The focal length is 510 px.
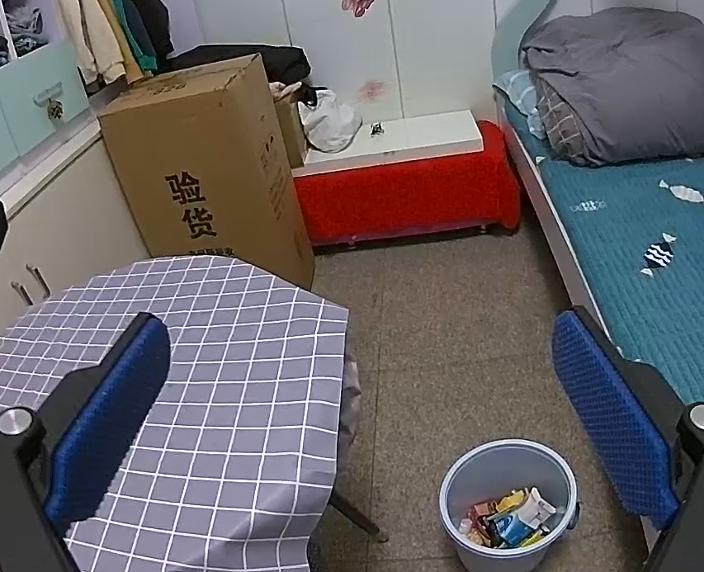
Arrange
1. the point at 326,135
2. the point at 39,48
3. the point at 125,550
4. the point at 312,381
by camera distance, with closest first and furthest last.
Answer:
the point at 125,550, the point at 312,381, the point at 39,48, the point at 326,135

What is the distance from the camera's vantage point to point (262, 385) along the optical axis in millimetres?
575

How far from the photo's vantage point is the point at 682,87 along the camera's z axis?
113.3 cm

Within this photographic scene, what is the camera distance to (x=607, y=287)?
963mm

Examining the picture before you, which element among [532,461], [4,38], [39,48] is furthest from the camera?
[39,48]

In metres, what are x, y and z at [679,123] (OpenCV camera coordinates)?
(0.927, -0.409, 1.166)

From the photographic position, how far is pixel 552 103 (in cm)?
133.7

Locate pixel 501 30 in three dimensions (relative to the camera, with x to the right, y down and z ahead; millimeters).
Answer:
(569, -938, 1681)

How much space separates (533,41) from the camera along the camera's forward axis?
1.594m

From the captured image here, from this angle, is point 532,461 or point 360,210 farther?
point 360,210

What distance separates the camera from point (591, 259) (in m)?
1.043

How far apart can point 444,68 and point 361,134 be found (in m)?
0.419

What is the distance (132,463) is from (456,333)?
118.8 centimetres

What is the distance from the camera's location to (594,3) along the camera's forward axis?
1578 millimetres

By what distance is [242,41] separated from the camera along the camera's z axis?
70.74 inches

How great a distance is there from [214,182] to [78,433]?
4.568ft

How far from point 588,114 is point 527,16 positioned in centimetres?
66.5

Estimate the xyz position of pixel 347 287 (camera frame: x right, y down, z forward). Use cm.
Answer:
(-1.5, 0.6, 181.9)

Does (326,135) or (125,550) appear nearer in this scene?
(125,550)

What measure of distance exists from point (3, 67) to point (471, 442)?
1.543 m

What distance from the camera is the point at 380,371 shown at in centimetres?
149.7

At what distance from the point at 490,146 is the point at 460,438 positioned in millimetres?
1016

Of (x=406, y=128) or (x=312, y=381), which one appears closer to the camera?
(x=312, y=381)
